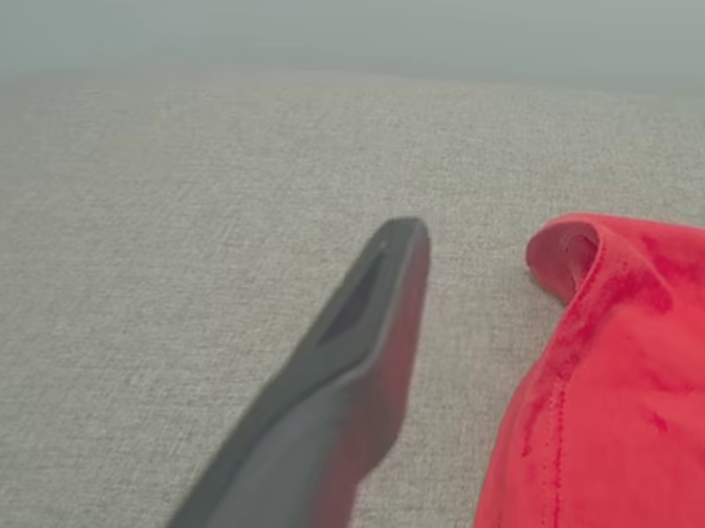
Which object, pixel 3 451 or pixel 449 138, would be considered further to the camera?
pixel 449 138

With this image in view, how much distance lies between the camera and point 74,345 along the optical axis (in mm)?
286

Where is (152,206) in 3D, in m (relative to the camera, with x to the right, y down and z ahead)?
(-0.078, -0.025, 0.349)

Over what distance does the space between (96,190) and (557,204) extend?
0.194 metres

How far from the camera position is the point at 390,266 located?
0.097 m

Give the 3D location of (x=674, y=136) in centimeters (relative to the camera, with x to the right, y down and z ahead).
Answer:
(16.2, -6.4, 36.1)

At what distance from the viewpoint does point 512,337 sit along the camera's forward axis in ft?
0.850

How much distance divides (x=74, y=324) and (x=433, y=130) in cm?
17.8

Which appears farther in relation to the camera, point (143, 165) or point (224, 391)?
point (143, 165)

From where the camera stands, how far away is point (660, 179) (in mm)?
325

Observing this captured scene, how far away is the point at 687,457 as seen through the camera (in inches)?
7.77

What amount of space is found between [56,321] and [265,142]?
12.7 cm

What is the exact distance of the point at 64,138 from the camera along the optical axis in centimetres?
40.7

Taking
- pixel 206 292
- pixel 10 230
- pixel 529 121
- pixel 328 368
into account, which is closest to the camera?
pixel 328 368

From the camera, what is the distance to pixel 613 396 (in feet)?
0.712

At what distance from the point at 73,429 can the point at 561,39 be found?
21.53 inches

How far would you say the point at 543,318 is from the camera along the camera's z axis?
0.862 ft

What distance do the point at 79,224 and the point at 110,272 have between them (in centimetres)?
3.9

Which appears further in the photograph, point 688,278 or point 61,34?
point 61,34

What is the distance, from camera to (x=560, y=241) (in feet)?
0.867

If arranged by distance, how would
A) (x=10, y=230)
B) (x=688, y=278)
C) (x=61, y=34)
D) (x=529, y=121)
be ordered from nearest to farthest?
(x=688, y=278) < (x=10, y=230) < (x=529, y=121) < (x=61, y=34)

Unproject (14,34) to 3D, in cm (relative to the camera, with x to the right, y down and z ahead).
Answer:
(-29.7, -21.1, 78.2)

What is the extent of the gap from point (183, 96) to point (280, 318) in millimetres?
202
